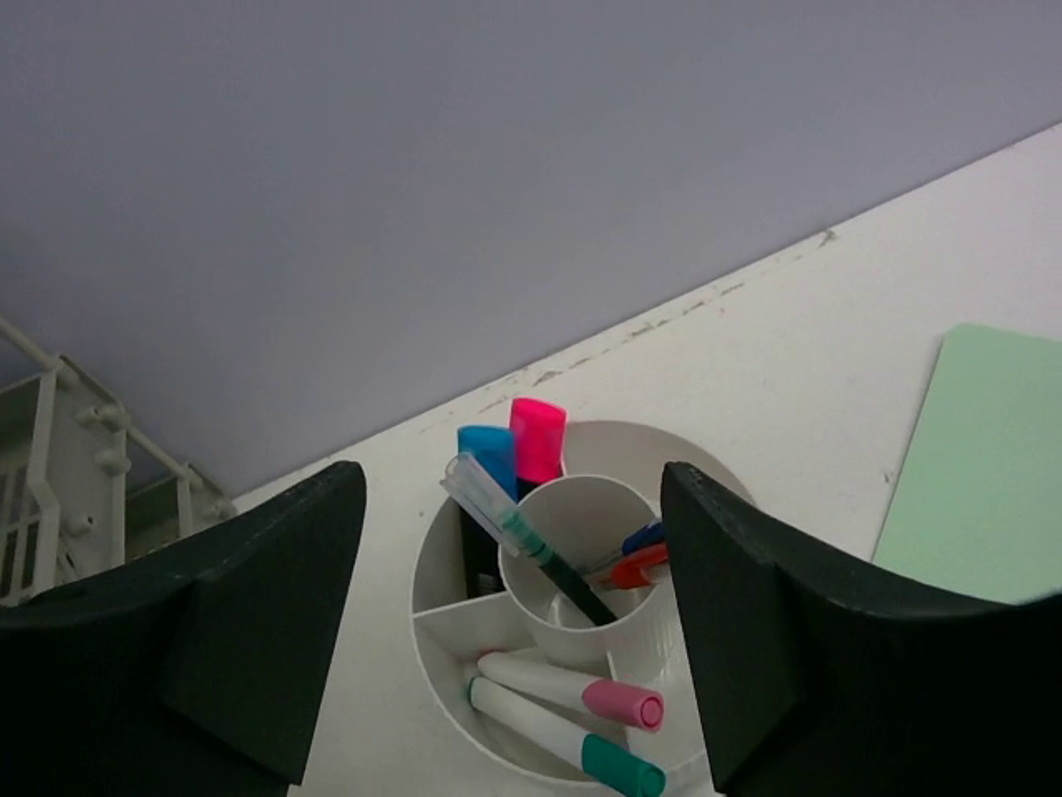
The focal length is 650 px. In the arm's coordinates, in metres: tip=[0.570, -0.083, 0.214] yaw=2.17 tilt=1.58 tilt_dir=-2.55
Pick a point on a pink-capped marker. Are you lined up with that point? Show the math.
Pink-capped marker: pixel (573, 691)
Going straight down, the gripper lands at: (576, 633)
Offset right in the image ≈ -0.007 m
Offset up in the image ≈ -0.010 m
Image right, in the arm's axes = (cos(yaw), sin(yaw)) = (cos(2.17), sin(2.17)) = (-0.564, 0.826)
Image up, in the arm's axes = (-sin(yaw), cos(yaw)) = (-0.826, -0.564)
Move = offset right × image right + offset up × image up = -0.007 × (-0.564, 0.826) + (-0.010) × (-0.826, -0.564) = (0.012, 0.000) m
Target = tip + move = (0.570, -0.083) + (0.012, 0.000) = (0.582, -0.083) m
Length of the move = √(0.012² + 0.000²) = 0.012 m
Lined up (within 0.02 m)? 0.012 < 0.02, so yes
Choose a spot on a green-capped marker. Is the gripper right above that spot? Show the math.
Green-capped marker: pixel (563, 748)
Going straight down, the gripper lands at: (576, 633)
Offset right in the image ≈ -0.009 m
Offset up in the image ≈ -0.030 m
Image right, in the arm's axes = (cos(yaw), sin(yaw)) = (cos(2.17), sin(2.17)) = (-0.564, 0.826)
Image up, in the arm's axes = (-sin(yaw), cos(yaw)) = (-0.826, -0.564)
Move = offset right × image right + offset up × image up = -0.009 × (-0.564, 0.826) + (-0.030) × (-0.826, -0.564) = (0.030, 0.009) m
Target = tip + move = (0.570, -0.083) + (0.030, 0.009) = (0.600, -0.074) m
Length of the move = √(0.030² + 0.009²) = 0.031 m
Lined up (within 0.02 m)? 0.031 ≥ 0.02, so no
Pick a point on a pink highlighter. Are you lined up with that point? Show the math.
Pink highlighter: pixel (536, 435)
Going straight down, the gripper lands at: (576, 633)
Offset right in the image ≈ -0.012 m
Offset up in the image ≈ 0.082 m
Image right, in the arm's axes = (cos(yaw), sin(yaw)) = (cos(2.17), sin(2.17)) = (-0.564, 0.826)
Image up, in the arm's axes = (-sin(yaw), cos(yaw)) = (-0.826, -0.564)
Move = offset right × image right + offset up × image up = -0.012 × (-0.564, 0.826) + 0.082 × (-0.826, -0.564) = (-0.061, -0.056) m
Target = tip + move = (0.570, -0.083) + (-0.061, -0.056) = (0.509, -0.139) m
Length of the move = √((-0.061)² + (-0.056)²) = 0.083 m
Lined up (within 0.02 m)? 0.083 ≥ 0.02, so no
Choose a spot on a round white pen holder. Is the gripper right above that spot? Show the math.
Round white pen holder: pixel (641, 435)
Going straight down, the gripper lands at: (576, 633)
Offset right in the image ≈ 0.031 m
Offset up in the image ≈ 0.094 m
Image right, in the arm's axes = (cos(yaw), sin(yaw)) = (cos(2.17), sin(2.17)) = (-0.564, 0.826)
Image up, in the arm's axes = (-sin(yaw), cos(yaw)) = (-0.826, -0.564)
Move = offset right × image right + offset up × image up = 0.031 × (-0.564, 0.826) + 0.094 × (-0.826, -0.564) = (-0.095, -0.027) m
Target = tip + move = (0.570, -0.083) + (-0.095, -0.027) = (0.475, -0.110) m
Length of the move = √((-0.095)² + (-0.027)²) = 0.099 m
Lined up (within 0.02 m)? 0.099 ≥ 0.02, so no
